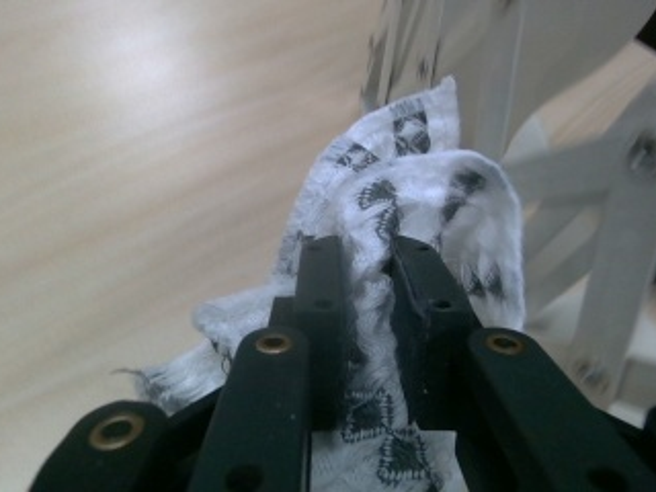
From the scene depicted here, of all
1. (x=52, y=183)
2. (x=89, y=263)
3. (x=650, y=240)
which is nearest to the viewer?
(x=650, y=240)

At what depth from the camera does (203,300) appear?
217 mm

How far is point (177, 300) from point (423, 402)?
0.162 m

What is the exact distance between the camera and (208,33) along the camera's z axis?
33.0 centimetres

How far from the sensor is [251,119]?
0.946 ft

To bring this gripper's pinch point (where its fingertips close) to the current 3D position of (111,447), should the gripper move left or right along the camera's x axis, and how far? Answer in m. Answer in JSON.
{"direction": "left", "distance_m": 0.035}

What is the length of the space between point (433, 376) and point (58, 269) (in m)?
0.202

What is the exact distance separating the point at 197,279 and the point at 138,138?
4.09 inches

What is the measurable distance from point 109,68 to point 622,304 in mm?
314

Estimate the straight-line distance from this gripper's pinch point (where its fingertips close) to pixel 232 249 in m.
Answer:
0.135

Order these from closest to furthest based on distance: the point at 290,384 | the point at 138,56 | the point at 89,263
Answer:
1. the point at 290,384
2. the point at 89,263
3. the point at 138,56

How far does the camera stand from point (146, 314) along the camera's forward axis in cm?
20.9

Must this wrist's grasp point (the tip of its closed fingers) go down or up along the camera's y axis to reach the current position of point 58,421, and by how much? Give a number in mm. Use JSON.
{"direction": "down", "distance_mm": 64}

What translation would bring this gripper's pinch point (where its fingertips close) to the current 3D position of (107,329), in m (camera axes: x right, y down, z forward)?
(-0.109, 0.031, 0.089)

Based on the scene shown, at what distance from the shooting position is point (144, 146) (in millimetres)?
262

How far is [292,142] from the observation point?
0.283 metres

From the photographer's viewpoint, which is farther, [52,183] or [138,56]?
[138,56]

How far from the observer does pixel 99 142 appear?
0.259m

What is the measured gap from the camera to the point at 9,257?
0.213m

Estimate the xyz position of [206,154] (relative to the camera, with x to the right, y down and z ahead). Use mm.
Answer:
(-73, -55, 266)

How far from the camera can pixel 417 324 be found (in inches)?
3.18

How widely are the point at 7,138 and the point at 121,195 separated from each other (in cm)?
7.8

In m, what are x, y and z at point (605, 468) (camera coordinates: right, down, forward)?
(0.031, 0.025, 0.049)

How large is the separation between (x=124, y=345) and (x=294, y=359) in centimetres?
16.1

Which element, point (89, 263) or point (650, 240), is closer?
point (650, 240)

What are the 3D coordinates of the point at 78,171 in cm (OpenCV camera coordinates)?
(-13.9, -4.2, 24.6)
